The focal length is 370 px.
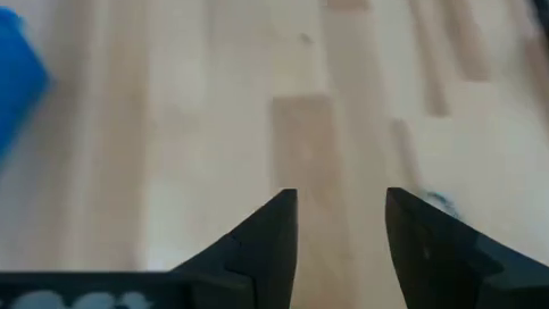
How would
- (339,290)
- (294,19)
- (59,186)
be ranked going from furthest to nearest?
(294,19)
(59,186)
(339,290)

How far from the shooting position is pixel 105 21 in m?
0.30

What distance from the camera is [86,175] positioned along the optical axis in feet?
0.86

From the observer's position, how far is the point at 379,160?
0.26 metres

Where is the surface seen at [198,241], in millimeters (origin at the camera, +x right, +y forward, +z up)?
(-48, 247, -56)

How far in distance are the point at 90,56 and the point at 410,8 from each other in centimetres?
26.0

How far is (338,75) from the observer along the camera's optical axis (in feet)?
0.92

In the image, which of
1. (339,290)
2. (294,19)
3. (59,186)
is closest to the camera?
(339,290)

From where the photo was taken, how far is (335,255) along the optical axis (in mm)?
241

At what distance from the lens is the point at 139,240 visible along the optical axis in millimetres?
248

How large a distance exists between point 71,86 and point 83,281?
0.936ft

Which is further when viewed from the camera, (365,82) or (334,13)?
(334,13)

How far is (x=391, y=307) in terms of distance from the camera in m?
0.23

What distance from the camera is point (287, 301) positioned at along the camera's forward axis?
0.285ft

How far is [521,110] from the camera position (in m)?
0.27

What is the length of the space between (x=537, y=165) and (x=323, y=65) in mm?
177

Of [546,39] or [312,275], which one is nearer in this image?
[312,275]

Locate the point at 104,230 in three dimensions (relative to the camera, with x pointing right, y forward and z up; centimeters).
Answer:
(-10.9, 25.1, -4.9)

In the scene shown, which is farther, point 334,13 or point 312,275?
point 334,13

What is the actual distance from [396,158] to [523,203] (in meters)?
0.10

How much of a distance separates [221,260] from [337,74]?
237 mm

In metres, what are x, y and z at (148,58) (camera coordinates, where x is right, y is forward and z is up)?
(-0.096, 0.289, 0.074)

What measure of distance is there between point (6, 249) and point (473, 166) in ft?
1.04
